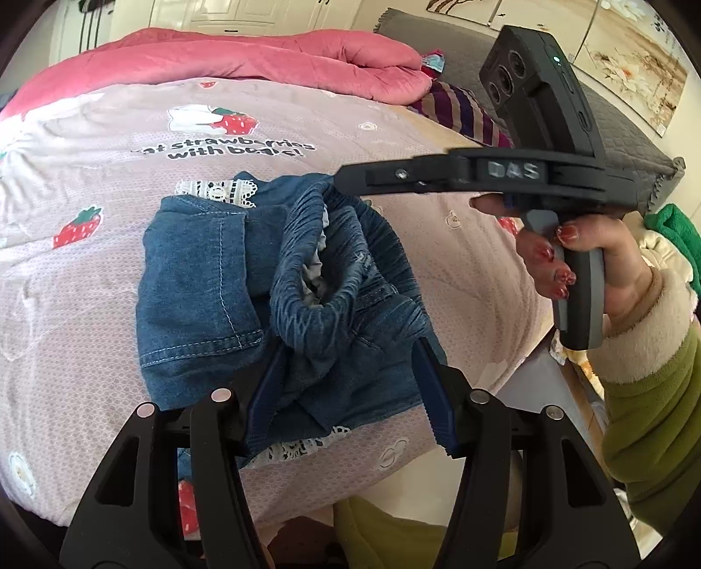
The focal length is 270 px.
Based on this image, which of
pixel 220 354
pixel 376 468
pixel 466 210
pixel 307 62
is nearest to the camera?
pixel 220 354

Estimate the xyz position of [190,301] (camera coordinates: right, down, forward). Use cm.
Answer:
(-8.0, 1.1, 11.8)

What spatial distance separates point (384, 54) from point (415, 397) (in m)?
1.143

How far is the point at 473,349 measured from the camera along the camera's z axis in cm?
22.2

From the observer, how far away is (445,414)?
71 mm

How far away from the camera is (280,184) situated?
0.210m

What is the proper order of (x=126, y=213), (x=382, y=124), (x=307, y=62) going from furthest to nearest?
1. (x=307, y=62)
2. (x=382, y=124)
3. (x=126, y=213)

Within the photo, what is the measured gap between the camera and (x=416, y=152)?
17.44 inches

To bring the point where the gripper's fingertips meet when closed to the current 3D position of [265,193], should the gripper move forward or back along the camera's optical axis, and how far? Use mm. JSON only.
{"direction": "forward", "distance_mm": 72}

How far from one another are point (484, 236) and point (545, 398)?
0.524m

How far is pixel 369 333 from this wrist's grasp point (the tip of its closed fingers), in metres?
0.014

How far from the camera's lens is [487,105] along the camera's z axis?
1.009 meters

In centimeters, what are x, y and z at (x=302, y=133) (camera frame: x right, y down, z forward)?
(-7.5, -23.2, 37.9)

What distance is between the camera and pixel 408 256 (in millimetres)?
254

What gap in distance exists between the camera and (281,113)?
1.331ft

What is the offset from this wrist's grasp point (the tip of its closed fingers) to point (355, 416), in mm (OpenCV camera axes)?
(3, 40, 4)

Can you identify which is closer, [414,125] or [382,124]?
[382,124]

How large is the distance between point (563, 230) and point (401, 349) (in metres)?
0.113

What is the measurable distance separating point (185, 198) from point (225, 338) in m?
0.112

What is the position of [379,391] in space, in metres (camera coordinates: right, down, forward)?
(0.017, 0.065, 0.148)

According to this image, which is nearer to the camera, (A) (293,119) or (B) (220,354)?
(B) (220,354)

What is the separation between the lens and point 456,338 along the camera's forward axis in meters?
0.217

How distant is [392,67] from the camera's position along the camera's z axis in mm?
826

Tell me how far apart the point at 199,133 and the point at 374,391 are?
38.1 cm

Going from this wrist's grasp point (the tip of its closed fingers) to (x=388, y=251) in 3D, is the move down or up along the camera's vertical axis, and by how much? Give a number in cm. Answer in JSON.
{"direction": "up", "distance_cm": 5.3}

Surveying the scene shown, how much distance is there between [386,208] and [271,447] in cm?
26.3

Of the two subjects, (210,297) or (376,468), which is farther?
(376,468)
